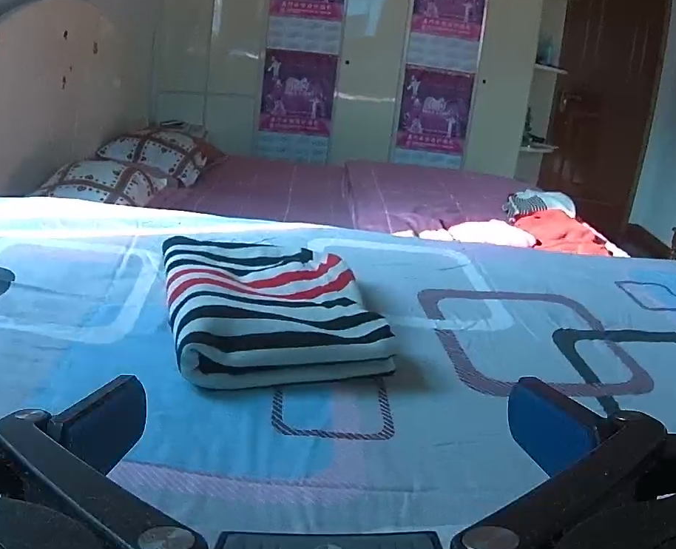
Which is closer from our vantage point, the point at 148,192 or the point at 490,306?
the point at 490,306

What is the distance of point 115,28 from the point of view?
75.11 inches

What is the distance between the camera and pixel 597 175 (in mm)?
3576

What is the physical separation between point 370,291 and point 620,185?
3590mm

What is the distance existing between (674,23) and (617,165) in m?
1.15

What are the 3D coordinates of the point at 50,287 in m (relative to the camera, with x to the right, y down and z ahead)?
(-0.344, 0.018, 0.601)

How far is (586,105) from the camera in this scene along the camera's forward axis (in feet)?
10.99

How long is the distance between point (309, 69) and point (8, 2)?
5.741 feet

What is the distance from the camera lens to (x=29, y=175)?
1.44 meters

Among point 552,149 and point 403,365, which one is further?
point 552,149

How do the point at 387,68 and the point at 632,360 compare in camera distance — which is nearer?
the point at 632,360

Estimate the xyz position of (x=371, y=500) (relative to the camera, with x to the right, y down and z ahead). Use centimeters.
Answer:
(2.5, 16.8, 38.8)

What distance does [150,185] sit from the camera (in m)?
1.57

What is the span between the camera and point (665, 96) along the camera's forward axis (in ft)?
10.74

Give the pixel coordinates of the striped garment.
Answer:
(273, 310)

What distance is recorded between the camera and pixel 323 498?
0.39m

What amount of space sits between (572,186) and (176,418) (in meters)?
3.69

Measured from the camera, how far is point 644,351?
642mm
